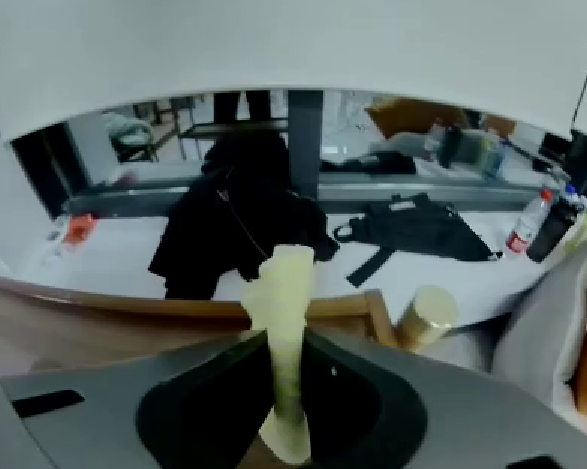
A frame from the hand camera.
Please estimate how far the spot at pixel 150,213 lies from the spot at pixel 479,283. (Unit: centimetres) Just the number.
96.9
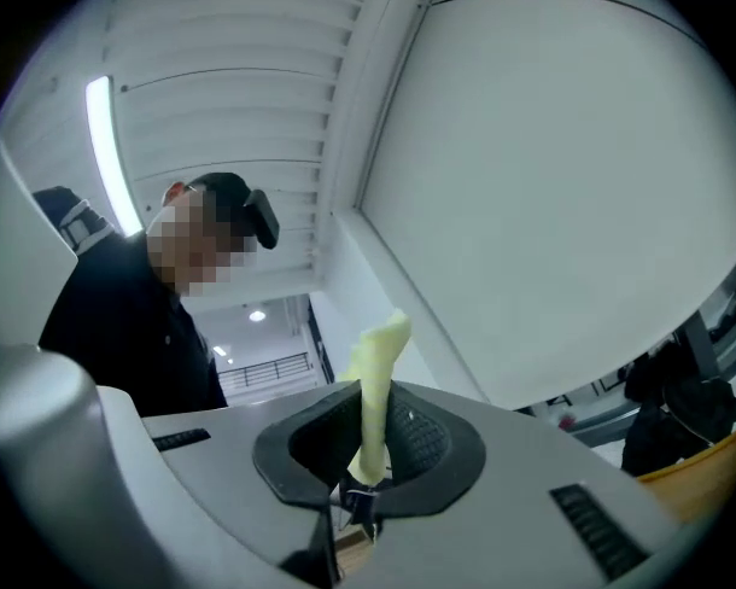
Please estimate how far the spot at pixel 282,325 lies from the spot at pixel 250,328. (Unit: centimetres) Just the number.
121.1
